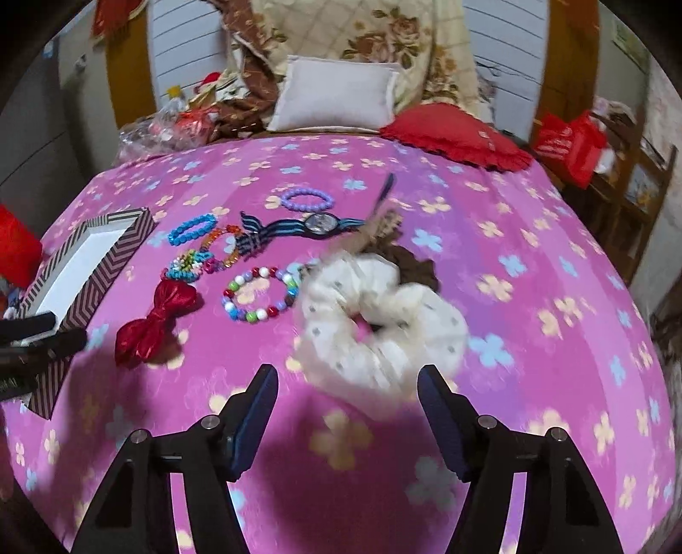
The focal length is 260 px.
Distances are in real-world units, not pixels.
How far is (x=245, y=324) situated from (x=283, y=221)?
13.6 cm

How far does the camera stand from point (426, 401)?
104 mm

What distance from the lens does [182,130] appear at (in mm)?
654

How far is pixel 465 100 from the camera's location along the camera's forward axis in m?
0.661

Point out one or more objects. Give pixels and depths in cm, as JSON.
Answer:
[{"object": "scrunchie", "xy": [379, 328], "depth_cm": 19.3}, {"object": "white pillow", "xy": [336, 96], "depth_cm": 67.3}, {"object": "red cushion", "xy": [456, 132], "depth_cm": 49.1}]

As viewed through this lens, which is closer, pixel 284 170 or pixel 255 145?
pixel 284 170

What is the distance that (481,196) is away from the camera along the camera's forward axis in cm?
38.2

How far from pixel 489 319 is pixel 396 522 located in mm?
191

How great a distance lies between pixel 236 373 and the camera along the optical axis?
188mm

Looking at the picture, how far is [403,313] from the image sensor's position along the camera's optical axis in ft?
0.602

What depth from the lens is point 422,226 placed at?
0.312 metres

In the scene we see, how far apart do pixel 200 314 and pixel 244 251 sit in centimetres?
8.1

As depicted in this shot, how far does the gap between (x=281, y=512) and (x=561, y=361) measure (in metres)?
0.274

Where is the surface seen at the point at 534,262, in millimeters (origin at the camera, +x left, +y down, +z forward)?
(-253, -53, 279)

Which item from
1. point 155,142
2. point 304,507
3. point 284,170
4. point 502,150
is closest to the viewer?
point 304,507

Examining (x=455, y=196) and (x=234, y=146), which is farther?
(x=234, y=146)

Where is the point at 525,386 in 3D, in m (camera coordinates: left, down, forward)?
(-0.156, 0.073, 0.177)

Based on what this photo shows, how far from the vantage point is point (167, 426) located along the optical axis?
0.154 metres
